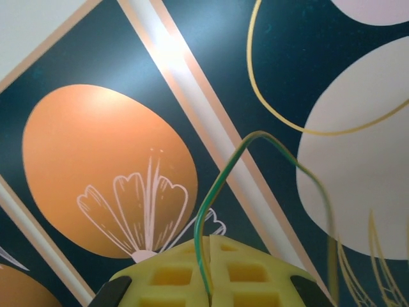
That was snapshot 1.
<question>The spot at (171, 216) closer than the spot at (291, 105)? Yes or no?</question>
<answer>No</answer>
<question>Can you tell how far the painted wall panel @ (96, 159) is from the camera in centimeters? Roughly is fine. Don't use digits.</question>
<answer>Thirty-four centimetres</answer>
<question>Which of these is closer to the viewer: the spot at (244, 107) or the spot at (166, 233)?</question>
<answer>The spot at (244, 107)</answer>
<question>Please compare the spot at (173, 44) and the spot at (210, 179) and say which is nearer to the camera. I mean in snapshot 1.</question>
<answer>The spot at (173, 44)</answer>
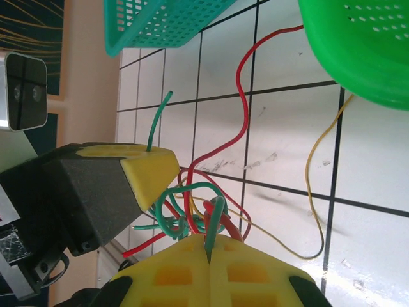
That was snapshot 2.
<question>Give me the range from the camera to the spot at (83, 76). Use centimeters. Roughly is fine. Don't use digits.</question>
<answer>Sixty-one centimetres</answer>
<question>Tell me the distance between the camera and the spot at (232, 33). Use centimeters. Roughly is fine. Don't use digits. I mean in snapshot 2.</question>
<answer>Thirty-one centimetres</answer>
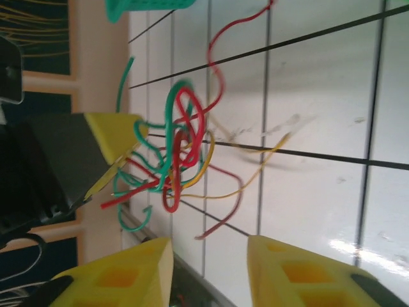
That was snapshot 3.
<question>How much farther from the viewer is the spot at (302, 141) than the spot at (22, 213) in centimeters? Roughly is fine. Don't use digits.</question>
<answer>Seven centimetres</answer>
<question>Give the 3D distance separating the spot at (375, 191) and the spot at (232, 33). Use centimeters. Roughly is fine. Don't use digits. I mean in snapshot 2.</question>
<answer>Twenty-four centimetres</answer>
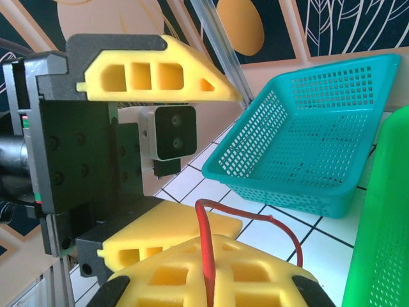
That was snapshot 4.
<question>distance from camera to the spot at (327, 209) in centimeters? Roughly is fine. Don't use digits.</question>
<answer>Thirty-six centimetres</answer>
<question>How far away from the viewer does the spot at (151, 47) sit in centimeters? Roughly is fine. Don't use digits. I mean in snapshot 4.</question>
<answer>Ten centimetres</answer>
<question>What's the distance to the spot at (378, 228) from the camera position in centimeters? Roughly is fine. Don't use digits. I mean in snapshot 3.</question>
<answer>Eighteen centimetres</answer>
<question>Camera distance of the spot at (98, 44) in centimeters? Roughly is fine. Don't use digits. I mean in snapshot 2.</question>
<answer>Sixty-three centimetres</answer>
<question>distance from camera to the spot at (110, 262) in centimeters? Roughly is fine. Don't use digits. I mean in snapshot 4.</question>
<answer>Eleven centimetres</answer>
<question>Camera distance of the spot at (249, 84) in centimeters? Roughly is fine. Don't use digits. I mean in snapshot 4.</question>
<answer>Eighty-four centimetres</answer>
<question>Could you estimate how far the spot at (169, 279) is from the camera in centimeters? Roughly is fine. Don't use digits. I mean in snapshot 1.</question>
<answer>Seven centimetres</answer>
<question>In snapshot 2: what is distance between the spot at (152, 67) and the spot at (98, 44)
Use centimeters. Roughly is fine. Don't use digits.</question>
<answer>Twenty-six centimetres</answer>
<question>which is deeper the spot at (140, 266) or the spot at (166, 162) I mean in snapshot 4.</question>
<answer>The spot at (166, 162)</answer>
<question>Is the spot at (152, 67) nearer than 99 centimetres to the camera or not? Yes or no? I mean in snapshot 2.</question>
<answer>Yes</answer>
